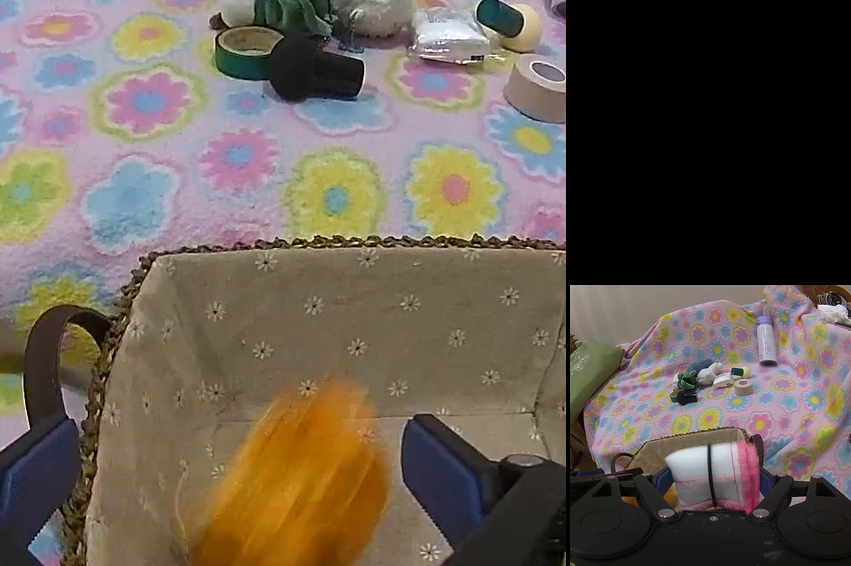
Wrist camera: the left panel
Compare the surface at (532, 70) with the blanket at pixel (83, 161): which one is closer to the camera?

The blanket at pixel (83, 161) is the nearer one.

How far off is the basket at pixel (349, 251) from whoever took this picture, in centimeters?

Roughly 29.4 cm from the viewpoint.

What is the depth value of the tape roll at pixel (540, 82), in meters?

Approximately 0.372 m.

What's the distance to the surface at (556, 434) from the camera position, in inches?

I'd estimate 12.0 in.

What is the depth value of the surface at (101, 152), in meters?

Looks like 0.327 m.

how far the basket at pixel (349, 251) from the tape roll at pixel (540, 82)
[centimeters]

Somewhere around 18.9 cm.

